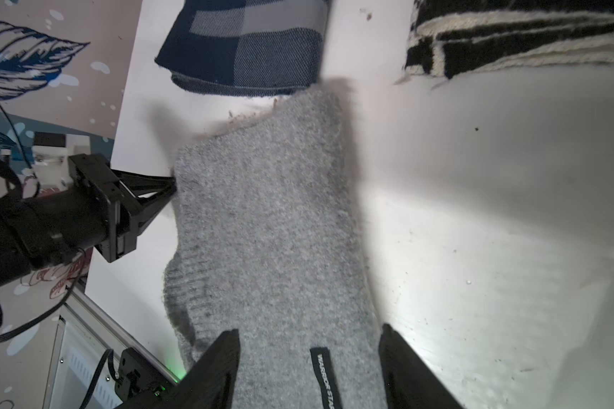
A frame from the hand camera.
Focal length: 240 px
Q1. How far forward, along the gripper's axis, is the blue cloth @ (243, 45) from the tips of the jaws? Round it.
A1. Something like 27 centimeters.

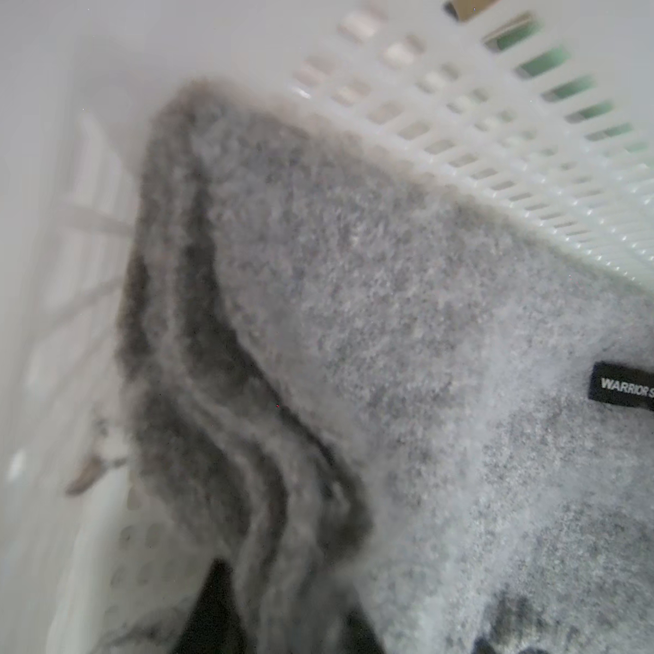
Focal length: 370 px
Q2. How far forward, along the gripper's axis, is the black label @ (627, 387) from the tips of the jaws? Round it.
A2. Something like 7 centimeters.

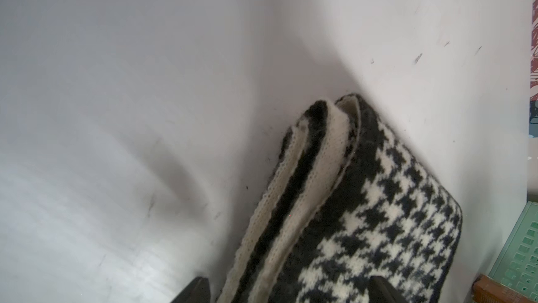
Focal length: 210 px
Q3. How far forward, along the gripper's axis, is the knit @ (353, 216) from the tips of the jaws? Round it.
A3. Something like 3 centimeters.

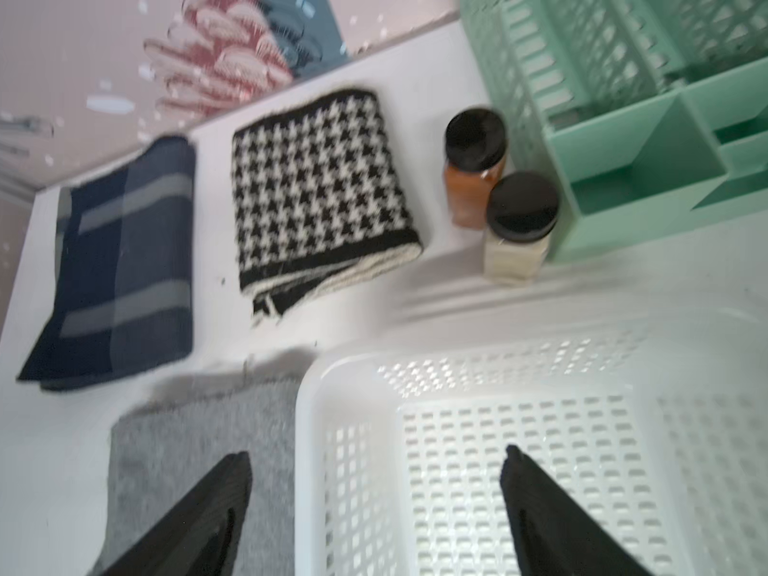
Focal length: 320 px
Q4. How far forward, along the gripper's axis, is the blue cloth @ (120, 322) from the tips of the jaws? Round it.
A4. Something like 27 centimeters.

